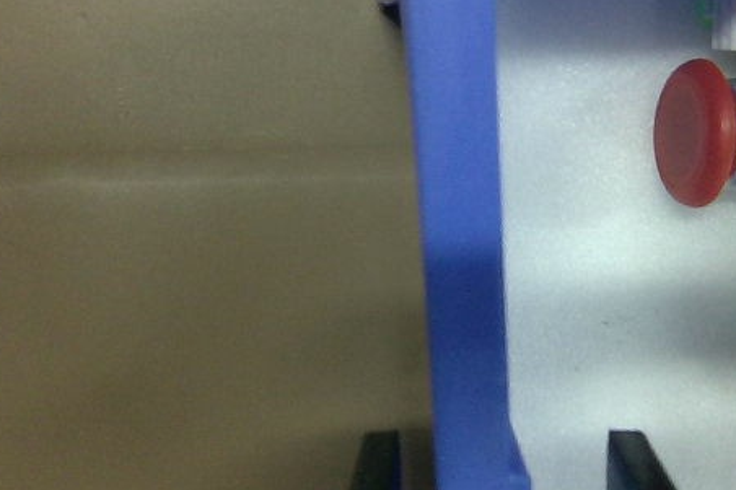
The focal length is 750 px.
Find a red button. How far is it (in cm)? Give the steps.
Location: (699, 122)
Endpoints: (698, 59), (698, 205)
Size in pixels = 205 - 59 = 146 px
Real size ≈ 3.9 cm
Distance from the camera = focal length * real size / size in pixels = 750 * 3.9 / 146 = 20.0 cm
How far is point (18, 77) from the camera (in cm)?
22.1
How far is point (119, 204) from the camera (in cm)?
23.2
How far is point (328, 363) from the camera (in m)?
0.25
